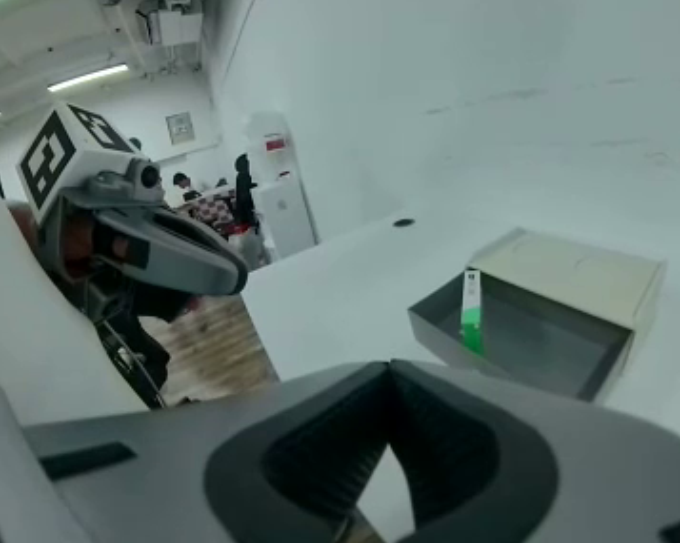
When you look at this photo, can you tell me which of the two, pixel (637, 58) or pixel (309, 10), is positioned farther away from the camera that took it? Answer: pixel (309, 10)
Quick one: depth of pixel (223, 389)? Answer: 144.4 cm
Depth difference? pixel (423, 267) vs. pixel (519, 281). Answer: 22.9 cm
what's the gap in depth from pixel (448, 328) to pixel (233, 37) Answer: 162.6 cm
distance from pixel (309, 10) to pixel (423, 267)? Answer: 118.6 cm
